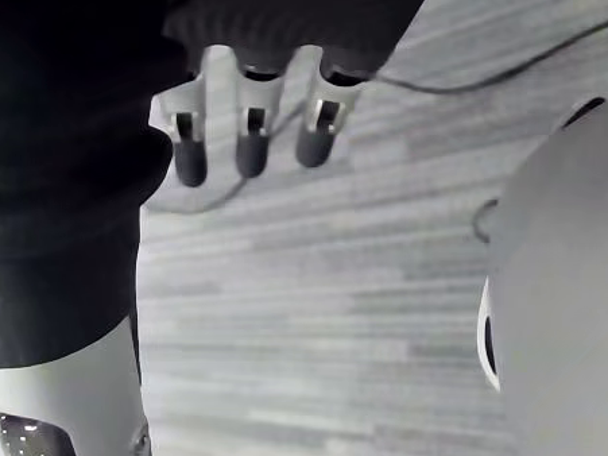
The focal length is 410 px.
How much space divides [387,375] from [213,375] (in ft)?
1.06

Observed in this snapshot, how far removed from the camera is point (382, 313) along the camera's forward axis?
0.64 metres

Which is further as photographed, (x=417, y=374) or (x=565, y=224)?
(x=417, y=374)

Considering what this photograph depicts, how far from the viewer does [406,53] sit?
64.0 centimetres

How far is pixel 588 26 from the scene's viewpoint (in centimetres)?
57.1

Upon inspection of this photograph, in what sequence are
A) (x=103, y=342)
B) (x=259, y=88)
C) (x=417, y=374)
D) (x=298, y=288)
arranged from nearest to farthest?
(x=103, y=342)
(x=259, y=88)
(x=417, y=374)
(x=298, y=288)

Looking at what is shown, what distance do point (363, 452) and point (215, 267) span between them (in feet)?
1.30

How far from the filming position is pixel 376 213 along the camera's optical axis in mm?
648

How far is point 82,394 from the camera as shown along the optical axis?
0.234 ft

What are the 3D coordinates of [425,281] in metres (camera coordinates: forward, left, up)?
(0.623, -0.178, -0.079)

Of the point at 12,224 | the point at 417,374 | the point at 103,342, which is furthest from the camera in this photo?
the point at 417,374

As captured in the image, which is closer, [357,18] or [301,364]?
[357,18]

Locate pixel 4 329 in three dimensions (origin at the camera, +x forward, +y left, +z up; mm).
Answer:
(58, 47, -16)

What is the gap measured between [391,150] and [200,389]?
55.4cm

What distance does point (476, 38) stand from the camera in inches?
24.41

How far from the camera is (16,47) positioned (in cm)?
3.6

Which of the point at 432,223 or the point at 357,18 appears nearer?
the point at 357,18

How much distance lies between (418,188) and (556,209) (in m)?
0.53

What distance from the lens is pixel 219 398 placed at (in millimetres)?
734

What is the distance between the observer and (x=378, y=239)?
0.65 m

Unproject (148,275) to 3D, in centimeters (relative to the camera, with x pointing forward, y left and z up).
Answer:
(81.8, 32.6, -10.1)

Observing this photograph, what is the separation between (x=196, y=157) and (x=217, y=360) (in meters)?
0.65

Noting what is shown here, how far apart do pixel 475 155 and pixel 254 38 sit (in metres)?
0.61
